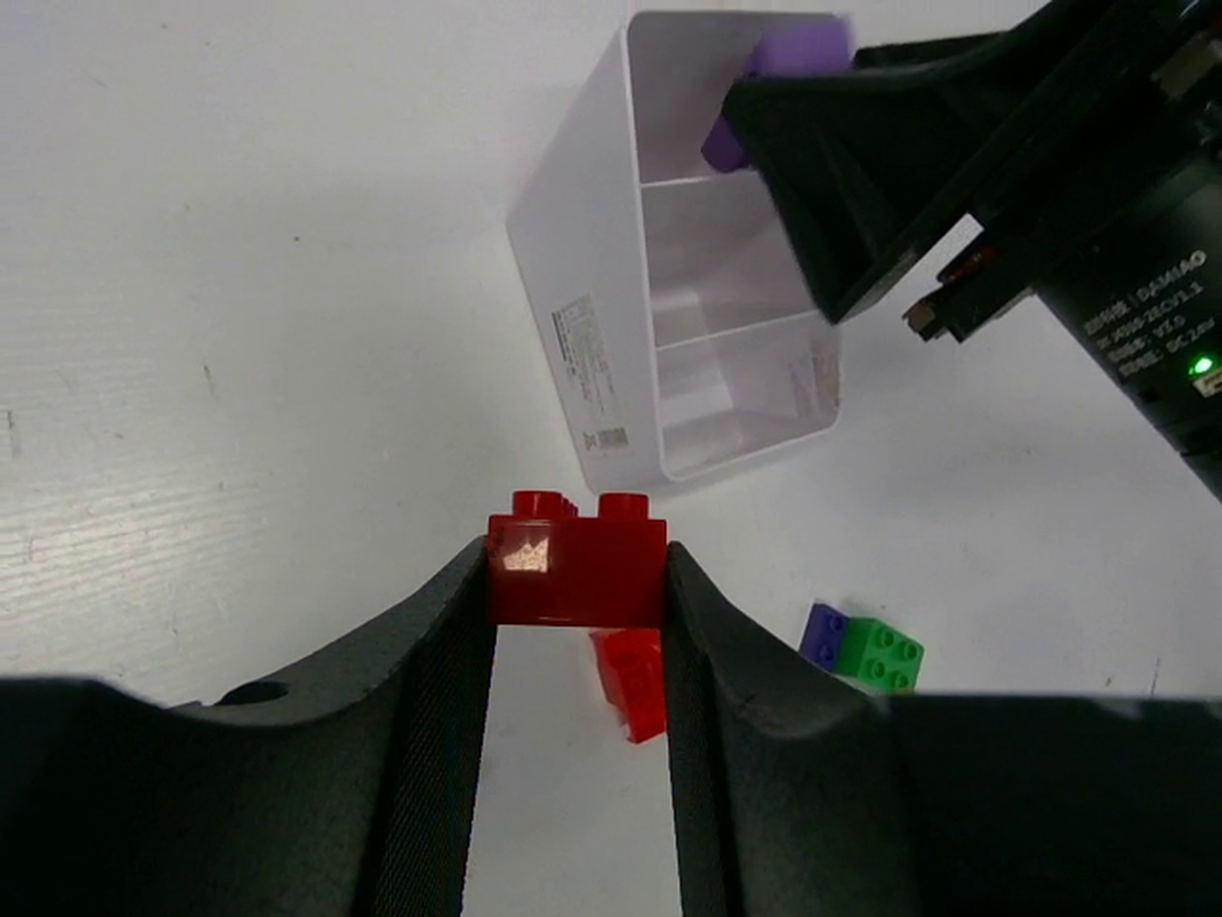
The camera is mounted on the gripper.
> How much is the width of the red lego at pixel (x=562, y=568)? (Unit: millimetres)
About 19 millimetres.
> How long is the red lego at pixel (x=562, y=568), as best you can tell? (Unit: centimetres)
Somewhere around 3 centimetres.
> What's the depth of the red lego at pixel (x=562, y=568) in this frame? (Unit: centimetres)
13 centimetres, roughly.
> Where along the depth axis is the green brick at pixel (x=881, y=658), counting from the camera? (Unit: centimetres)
I'd say 37 centimetres.
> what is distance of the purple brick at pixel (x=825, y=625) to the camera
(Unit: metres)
Roughly 0.38 metres from the viewpoint.
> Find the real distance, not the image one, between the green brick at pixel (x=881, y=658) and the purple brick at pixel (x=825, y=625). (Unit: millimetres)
Around 30 millimetres.
